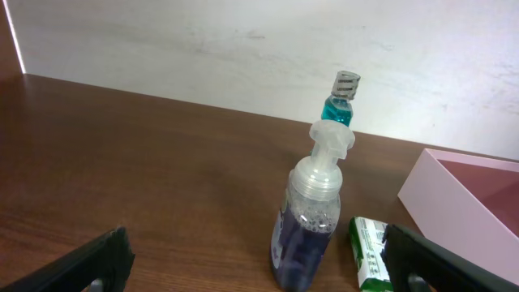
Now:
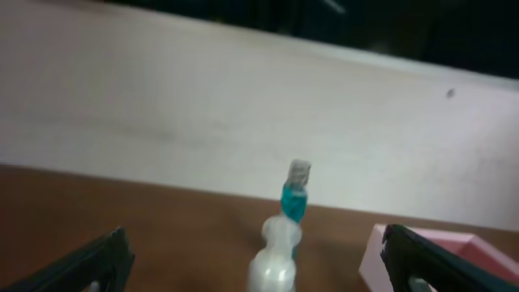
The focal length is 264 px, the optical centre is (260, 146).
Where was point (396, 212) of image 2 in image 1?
[441, 143]
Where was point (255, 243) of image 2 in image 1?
[289, 163]
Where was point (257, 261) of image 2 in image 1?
[300, 168]
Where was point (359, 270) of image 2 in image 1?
[398, 195]
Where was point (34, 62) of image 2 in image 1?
out of view
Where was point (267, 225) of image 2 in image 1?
[314, 128]
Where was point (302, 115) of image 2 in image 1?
[349, 26]
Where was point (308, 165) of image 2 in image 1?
[357, 77]
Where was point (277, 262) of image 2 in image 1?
[324, 168]
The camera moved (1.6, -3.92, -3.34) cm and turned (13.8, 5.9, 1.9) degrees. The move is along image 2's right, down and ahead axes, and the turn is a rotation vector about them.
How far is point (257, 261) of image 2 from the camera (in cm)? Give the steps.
In image 1: (300, 168)
Lens distortion: small
With the camera's turn undone = (300, 168) rotated by (-13.8, -5.9, -1.9) degrees = (276, 233)
Disparity in y = 233 - 261 = -28 px
Pixels from centre = 233 - 146 = 87 px
Depth = (focal length * move down - pixels from centre * move ahead) / disparity = (264 * (-3.92) - 87 * (-3.34)) / (-28) = (-1034.88 - (-290.58)) / (-28) = -744.3 / (-28) = 26.6 cm
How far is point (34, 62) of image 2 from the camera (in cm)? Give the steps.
In image 1: out of view, so can't triangulate
Estimated depth: about 55.4 cm
